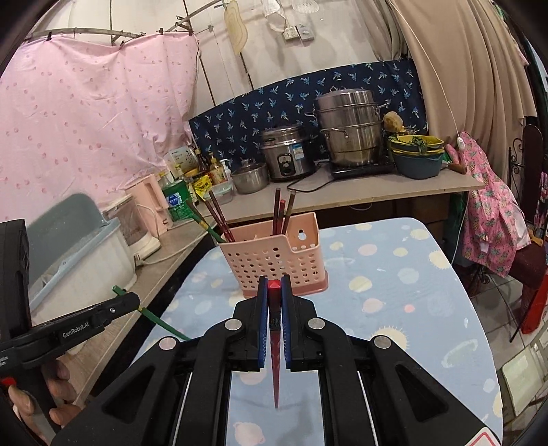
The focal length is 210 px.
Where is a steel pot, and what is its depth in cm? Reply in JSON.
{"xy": [250, 178], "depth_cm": 98.7}
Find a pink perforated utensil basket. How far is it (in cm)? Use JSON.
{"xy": [257, 253], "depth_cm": 38.2}
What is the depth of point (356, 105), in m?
0.68
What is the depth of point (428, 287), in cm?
31.3
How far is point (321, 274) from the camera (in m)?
0.40
